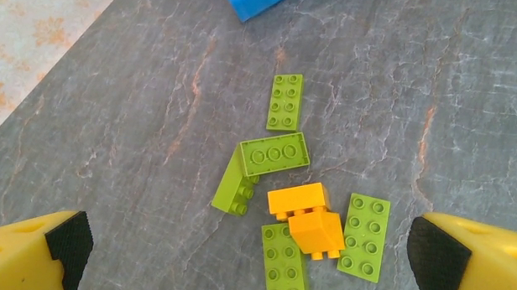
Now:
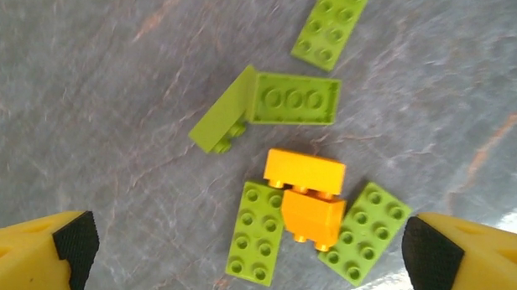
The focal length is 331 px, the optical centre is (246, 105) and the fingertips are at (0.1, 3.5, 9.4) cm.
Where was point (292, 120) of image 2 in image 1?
[279, 168]
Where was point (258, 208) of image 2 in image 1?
[276, 242]
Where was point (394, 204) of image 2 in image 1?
[374, 201]
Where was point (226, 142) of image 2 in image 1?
[240, 202]
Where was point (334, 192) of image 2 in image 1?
[321, 203]
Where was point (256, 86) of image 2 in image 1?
[242, 151]
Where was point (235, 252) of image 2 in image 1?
[270, 285]
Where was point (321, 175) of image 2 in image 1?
[309, 195]
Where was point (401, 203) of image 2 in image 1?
[381, 200]
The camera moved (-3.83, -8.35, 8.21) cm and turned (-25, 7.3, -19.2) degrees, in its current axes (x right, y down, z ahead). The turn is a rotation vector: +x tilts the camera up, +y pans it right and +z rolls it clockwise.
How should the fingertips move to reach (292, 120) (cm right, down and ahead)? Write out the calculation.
In image 1: (279, 168)
Lens distortion: small
With the camera's turn undone = (279, 168) rotated by (25, -7.3, 19.2) degrees = (239, 24)
Parallax in y = 24 - 120 = -96 px
Pixels from centre = 24 - 105 = -81 px
Depth = (focal length * move down - pixels from centre * move ahead) / parallax = (331 * (-8.35) - (-81) * 8.21) / (-96) = (-2763.85 - (-665.01)) / (-96) = -2098.84 / (-96) = 21.9 cm
Right of the camera = (x - centre x) * depth / focal length = (292 - 246) * 21.9 / 331 = 3.0 cm
Down from the camera = (y - centre y) * depth / focal length = (120 - 105) * 21.9 / 331 = 1.0 cm
From the fingertips = (right, down, depth) - fingertips = (3.0, 1.0, 21.9) - (0.1, 3.5, 9.4) = (2.9, -2.5, 12.5) cm
Between the fingers? no
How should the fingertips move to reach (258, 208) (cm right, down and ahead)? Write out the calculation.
In image 1: (276, 242)
Lens distortion: small
With the camera's turn undone = (276, 242) rotated by (25, -7.3, 19.2) degrees = (213, 88)
Parallax in y = 88 - 208 = -120 px
Pixels from centre = 88 - 105 = -17 px
Depth = (focal length * move down - pixels from centre * move ahead) / parallax = (331 * (-8.35) - (-17) * 8.21) / (-120) = (-2763.85 - (-139.57)) / (-120) = -2624.28 / (-120) = 21.9 cm
Right of the camera = (x - centre x) * depth / focal length = (258 - 246) * 21.9 / 331 = 0.8 cm
Down from the camera = (y - centre y) * depth / focal length = (208 - 105) * 21.9 / 331 = 6.8 cm
From the fingertips = (right, down, depth) - fingertips = (0.8, 6.8, 21.9) - (0.1, 3.5, 9.4) = (0.7, 3.3, 12.5) cm
Between the fingers? no
